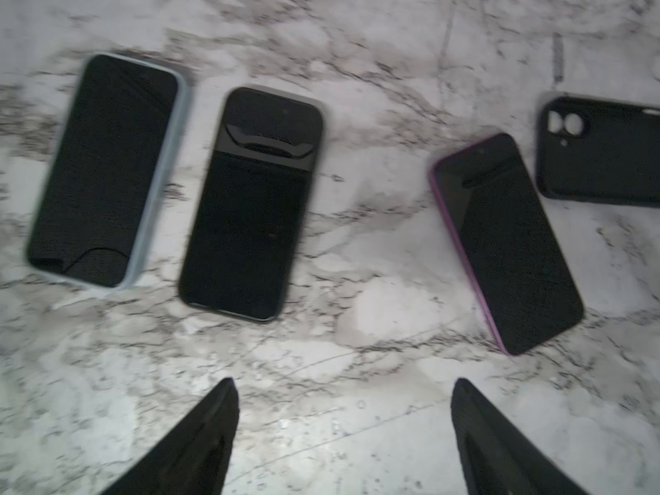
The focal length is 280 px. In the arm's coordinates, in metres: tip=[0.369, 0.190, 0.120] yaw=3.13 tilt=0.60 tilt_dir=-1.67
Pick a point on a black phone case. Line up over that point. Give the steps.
Black phone case: at (639, 153)
Going straight down, the gripper lands at: (334, 333)
Gap right in the picture ~ 0.247 m
Gap up in the picture ~ 0.128 m
Picture right, in the arm's axes = (cos(yaw), sin(yaw)) = (cos(3.13), sin(3.13)) = (-1.000, 0.012)
Picture up, in the arm's axes = (-sin(yaw), cos(yaw)) = (-0.012, -1.000)
Move = gap right * picture right + gap up * picture up = 0.247 * (-1.000, 0.012) + 0.128 * (-0.012, -1.000) = (-0.249, -0.125) m
Target = tip + move = (0.369, 0.190) + (-0.249, -0.125) = (0.120, 0.065) m
Distance to move = sqrt((-0.249)**2 + (-0.125)**2) = 0.279 m
Lined up before moving (within 0.02 m)? 0.279 >= 0.02, so no
